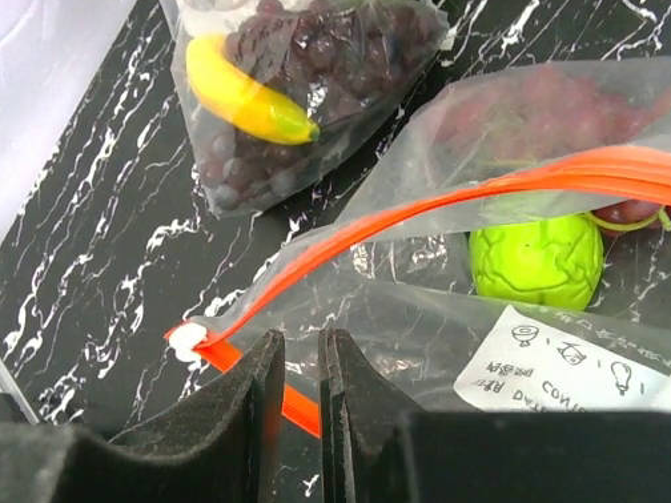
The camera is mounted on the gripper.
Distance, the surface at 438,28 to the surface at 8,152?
0.525 meters
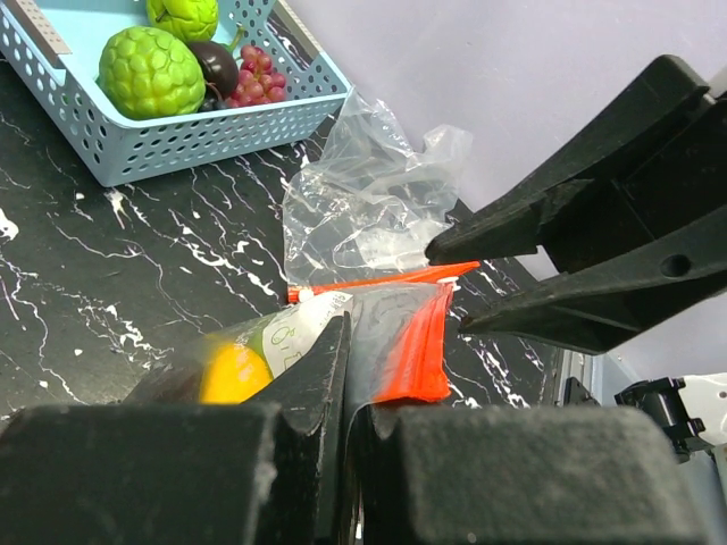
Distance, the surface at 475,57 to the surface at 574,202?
0.548 meters
